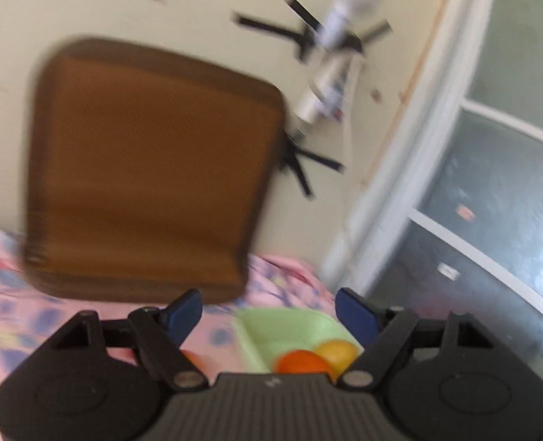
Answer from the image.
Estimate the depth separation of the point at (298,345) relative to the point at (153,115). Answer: 2.6 in.
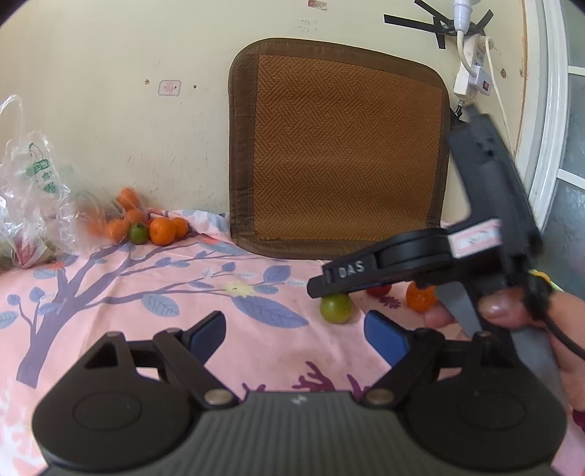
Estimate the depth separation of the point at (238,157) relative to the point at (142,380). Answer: 12.3 in.
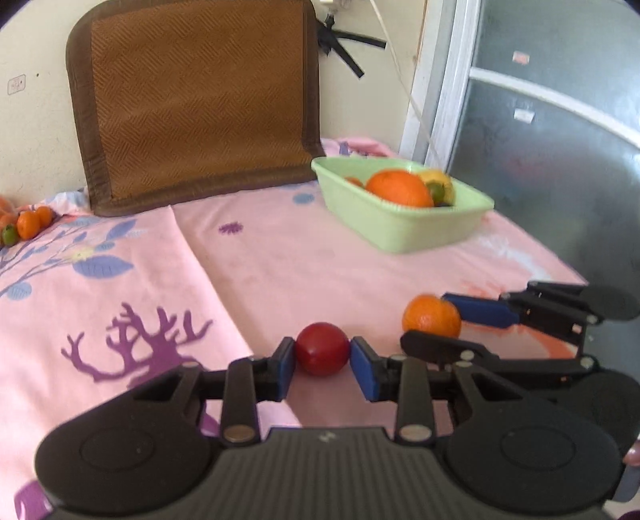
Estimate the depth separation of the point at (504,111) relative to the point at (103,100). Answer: 6.3 in.
